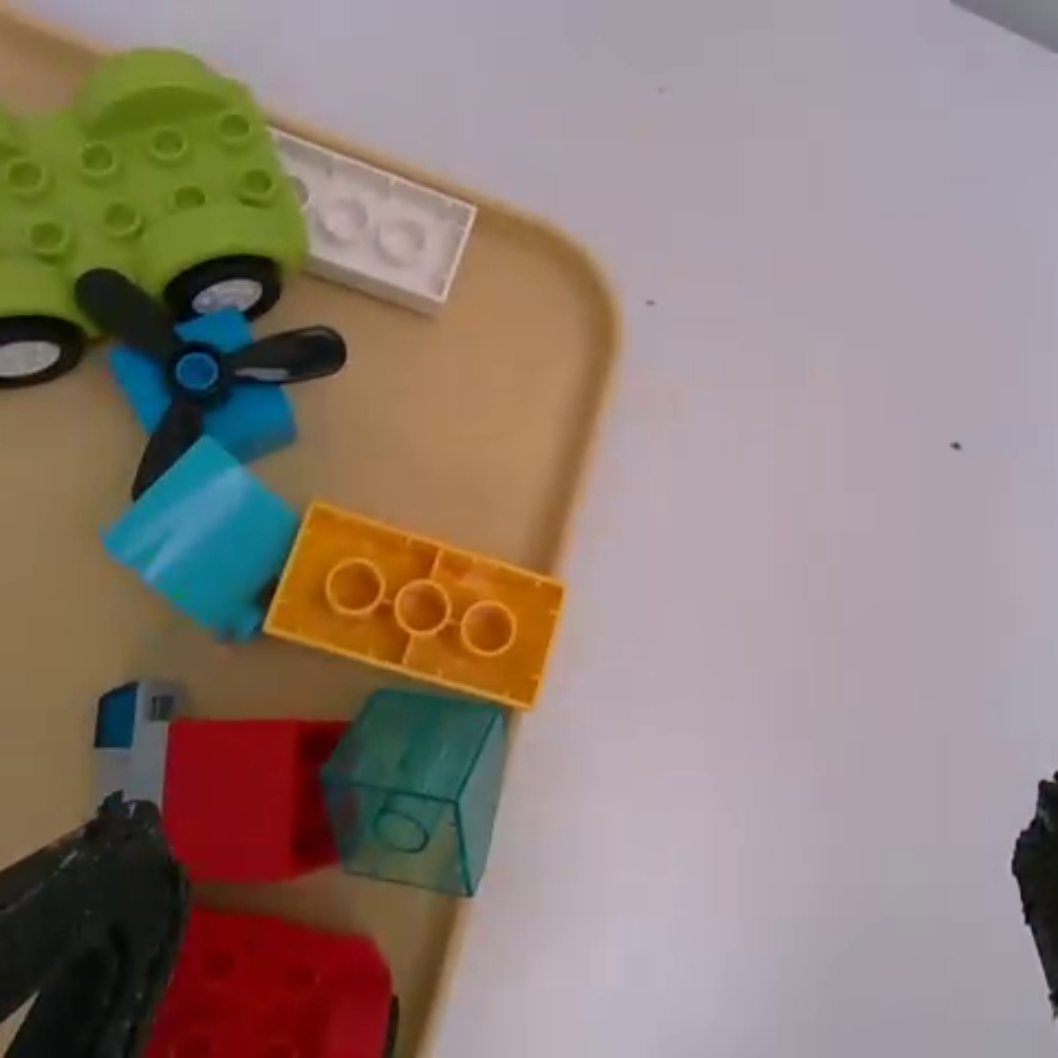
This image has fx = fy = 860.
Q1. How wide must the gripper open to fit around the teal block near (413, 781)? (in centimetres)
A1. It measures about 3.9 centimetres.

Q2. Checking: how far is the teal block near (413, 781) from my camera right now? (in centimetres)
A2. About 18.5 centimetres from the camera.

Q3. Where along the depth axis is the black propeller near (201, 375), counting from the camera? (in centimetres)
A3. That's 19.5 centimetres.

